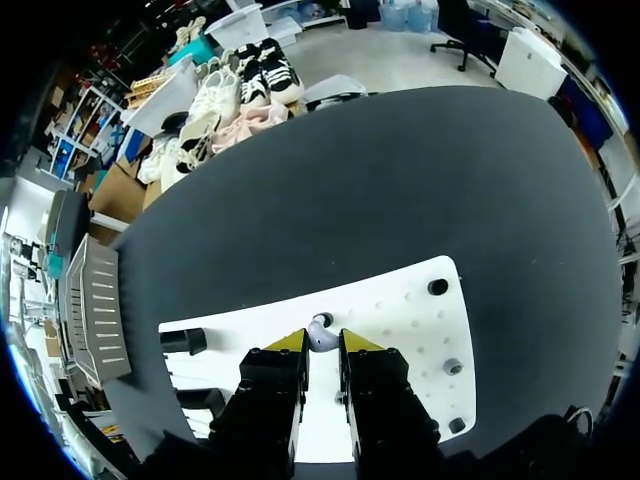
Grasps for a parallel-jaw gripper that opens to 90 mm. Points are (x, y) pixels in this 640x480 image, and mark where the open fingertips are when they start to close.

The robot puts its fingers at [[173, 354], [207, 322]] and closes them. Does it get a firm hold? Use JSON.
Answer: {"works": true}

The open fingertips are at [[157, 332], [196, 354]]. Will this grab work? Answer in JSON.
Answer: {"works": false, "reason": "finger_hits_object"}

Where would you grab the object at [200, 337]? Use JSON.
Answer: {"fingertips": [[184, 317], [193, 361]]}

